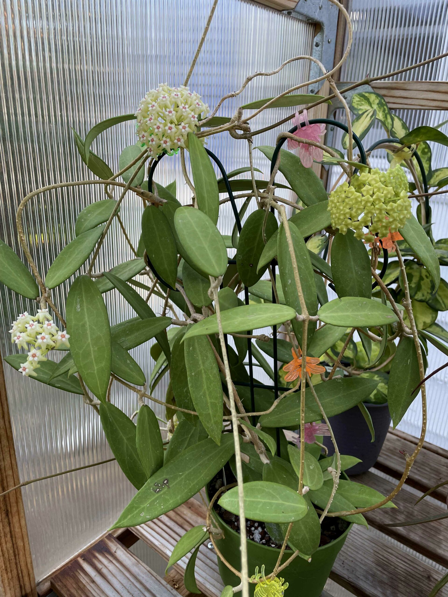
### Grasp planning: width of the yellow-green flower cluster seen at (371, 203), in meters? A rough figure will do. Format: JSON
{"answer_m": 0.08}

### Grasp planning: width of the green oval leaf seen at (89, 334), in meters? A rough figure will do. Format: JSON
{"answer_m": 0.04}

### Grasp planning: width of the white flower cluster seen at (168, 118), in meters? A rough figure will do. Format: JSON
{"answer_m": 0.07}

